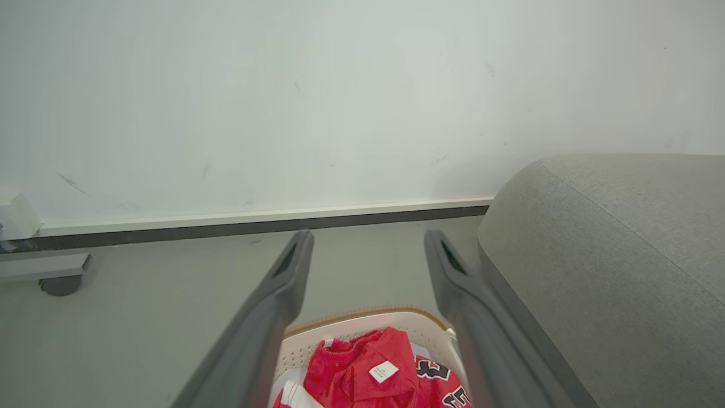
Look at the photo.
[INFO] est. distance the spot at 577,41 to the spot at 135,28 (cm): 92
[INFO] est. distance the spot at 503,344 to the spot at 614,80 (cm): 102
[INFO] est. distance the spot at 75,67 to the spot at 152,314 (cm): 47
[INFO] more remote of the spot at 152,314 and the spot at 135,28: spot at 152,314
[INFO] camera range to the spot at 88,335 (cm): 50
